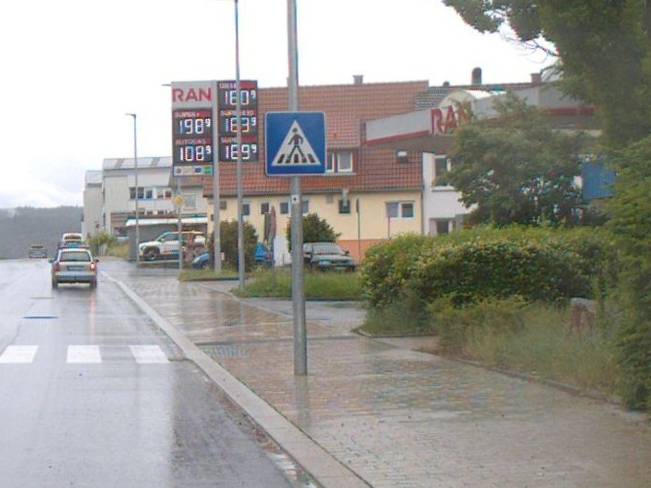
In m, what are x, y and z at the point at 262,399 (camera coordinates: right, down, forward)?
(-0.64, 1.49, 16.01)

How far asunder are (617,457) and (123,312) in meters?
9.33

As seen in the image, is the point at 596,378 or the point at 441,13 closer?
the point at 596,378

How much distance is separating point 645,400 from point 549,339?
427 cm

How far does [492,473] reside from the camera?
10.8 meters

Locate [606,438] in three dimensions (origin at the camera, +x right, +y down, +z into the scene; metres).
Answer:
(2.10, 1.40, 12.29)

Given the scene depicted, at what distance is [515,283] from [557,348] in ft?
30.8

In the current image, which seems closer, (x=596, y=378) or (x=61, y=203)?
(x=596, y=378)

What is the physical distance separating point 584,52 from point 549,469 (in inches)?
464

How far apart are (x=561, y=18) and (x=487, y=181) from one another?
24.7 meters

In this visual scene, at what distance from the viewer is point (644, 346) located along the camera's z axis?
14.4 m

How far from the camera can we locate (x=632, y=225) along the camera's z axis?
46.8 ft

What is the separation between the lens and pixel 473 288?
1052 inches

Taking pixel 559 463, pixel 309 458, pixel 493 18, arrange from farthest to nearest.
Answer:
pixel 493 18, pixel 309 458, pixel 559 463

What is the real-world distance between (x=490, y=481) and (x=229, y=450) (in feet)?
30.4

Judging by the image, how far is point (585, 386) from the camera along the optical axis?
1618 cm

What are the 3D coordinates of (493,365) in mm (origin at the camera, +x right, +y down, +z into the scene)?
(1986, 1392, 19323)

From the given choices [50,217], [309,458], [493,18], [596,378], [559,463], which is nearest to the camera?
[559,463]

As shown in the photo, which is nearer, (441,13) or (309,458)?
(309,458)

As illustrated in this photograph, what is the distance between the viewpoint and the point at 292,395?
16694 mm

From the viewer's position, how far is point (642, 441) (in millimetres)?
12042

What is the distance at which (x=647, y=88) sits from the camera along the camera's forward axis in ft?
70.9

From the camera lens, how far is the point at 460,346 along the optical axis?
21941 mm
